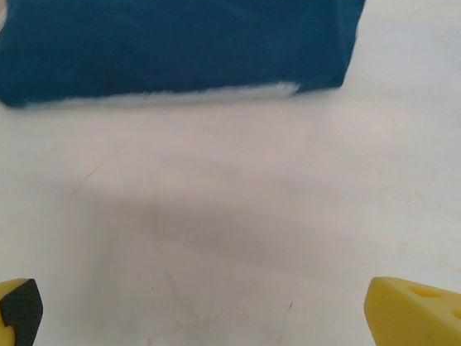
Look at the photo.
**Question:** What's the horizontal offset of the t-shirt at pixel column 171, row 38 from the tool tip in this view (mm)? Count right as positive.
**Answer:** -19

**Question:** how far forward along the tool axis is the t-shirt relative to the finger tips
Answer in mm.
**Answer:** 164

**Question:** Robot, how far up or down in your own frame do you need to shift to line up with the t-shirt (mm)? Use signs: + is down.
**Answer:** -60

